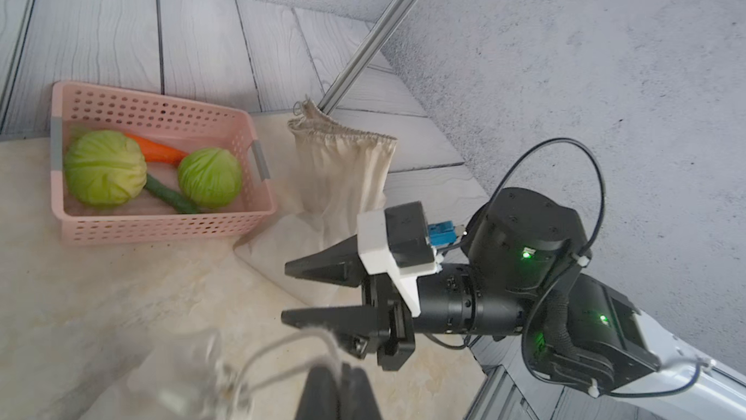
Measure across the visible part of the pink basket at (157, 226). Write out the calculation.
Actual size ~ 21.2 cm
Edge pixels: (163, 94), (163, 241)
Apparent size = 241 - 94 = 147 px
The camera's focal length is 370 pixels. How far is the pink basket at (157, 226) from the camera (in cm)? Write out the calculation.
Depth = focal length * actual size / apparent size = 370 * 21.2 / 147 = 53.4 cm
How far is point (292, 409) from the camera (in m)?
0.490
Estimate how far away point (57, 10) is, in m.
0.435
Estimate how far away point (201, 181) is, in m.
0.540
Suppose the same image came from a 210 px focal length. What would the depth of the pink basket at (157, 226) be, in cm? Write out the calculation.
Depth = focal length * actual size / apparent size = 210 * 21.2 / 147 = 30.3 cm
